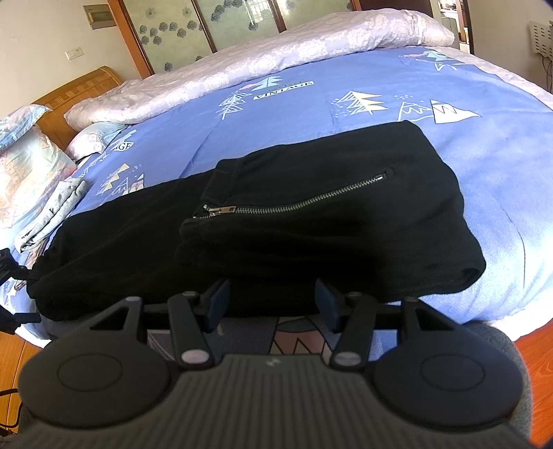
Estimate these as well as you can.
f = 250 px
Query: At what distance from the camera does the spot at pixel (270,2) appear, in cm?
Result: 176.9 cm, roughly.
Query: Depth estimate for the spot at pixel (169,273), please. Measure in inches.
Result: Around 7.4 in.
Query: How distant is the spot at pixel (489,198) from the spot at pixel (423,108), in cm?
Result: Around 22.9 cm, point to point.
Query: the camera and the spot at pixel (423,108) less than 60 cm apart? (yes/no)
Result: yes
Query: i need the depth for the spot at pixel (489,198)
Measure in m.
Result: I'd estimate 0.183 m.
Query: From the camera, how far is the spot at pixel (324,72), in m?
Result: I'd estimate 0.630 m.
